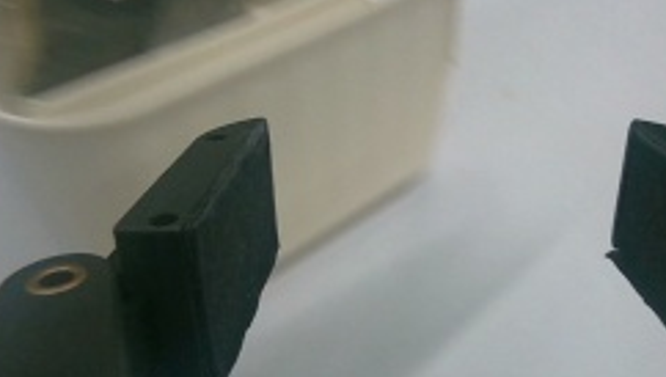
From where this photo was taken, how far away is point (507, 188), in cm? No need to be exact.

The depth is 24 centimetres.

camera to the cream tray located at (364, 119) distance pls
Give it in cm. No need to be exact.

That's 19 centimetres.

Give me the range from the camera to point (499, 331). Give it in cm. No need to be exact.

Around 19 centimetres.

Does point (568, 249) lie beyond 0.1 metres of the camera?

yep

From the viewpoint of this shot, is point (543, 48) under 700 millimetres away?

yep

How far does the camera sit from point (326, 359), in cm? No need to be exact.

18 centimetres.

